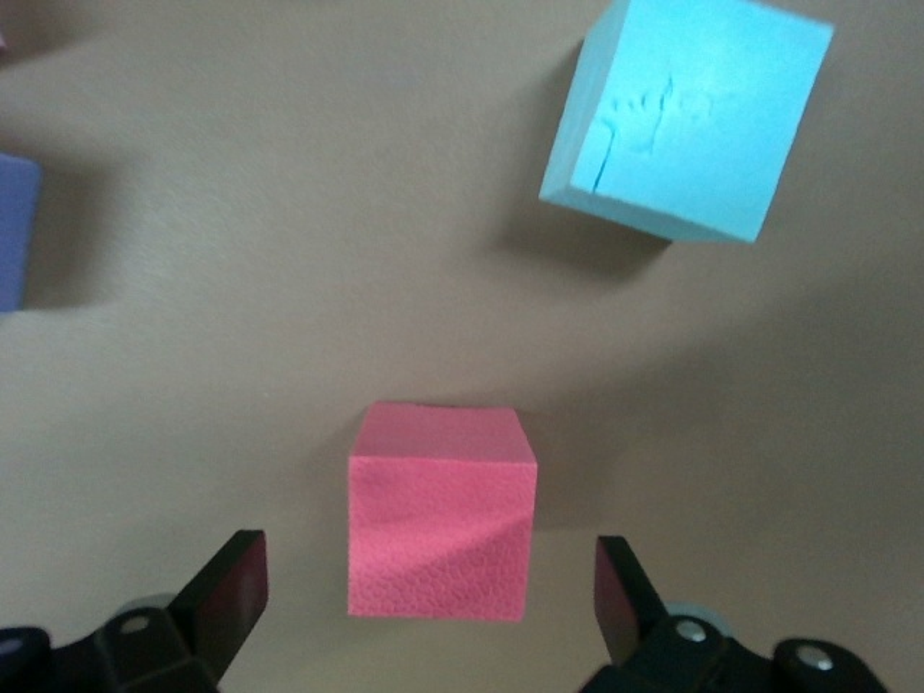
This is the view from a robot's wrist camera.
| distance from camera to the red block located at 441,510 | 7.2in. |
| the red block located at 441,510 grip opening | 2.3in. |
